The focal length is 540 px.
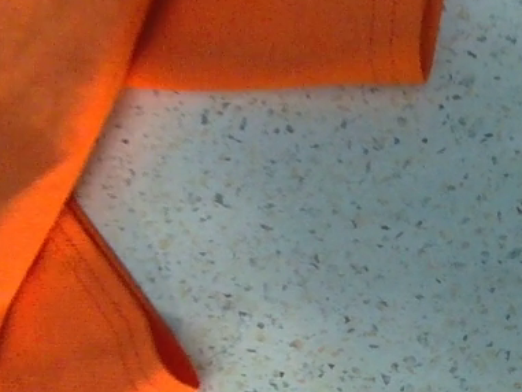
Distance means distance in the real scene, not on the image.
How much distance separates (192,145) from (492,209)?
0.349 feet

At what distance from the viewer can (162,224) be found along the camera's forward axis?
0.200 meters

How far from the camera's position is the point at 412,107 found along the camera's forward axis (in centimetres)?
17.5

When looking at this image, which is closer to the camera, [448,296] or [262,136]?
[448,296]

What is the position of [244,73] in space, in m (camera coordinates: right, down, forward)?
(-0.006, -0.042, 0.190)

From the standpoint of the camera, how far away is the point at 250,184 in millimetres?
190

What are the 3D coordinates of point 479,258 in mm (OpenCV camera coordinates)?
(65, 19, 158)

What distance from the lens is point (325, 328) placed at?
0.170m

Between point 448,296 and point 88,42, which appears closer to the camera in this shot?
point 448,296

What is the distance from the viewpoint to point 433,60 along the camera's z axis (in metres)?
0.175

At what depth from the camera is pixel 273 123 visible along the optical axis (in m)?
0.192

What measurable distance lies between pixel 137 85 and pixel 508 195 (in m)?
0.138

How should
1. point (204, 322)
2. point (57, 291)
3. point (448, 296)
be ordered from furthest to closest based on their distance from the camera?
1. point (57, 291)
2. point (204, 322)
3. point (448, 296)

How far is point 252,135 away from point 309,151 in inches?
0.88

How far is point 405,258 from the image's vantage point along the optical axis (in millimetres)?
166

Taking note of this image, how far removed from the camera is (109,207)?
211 millimetres
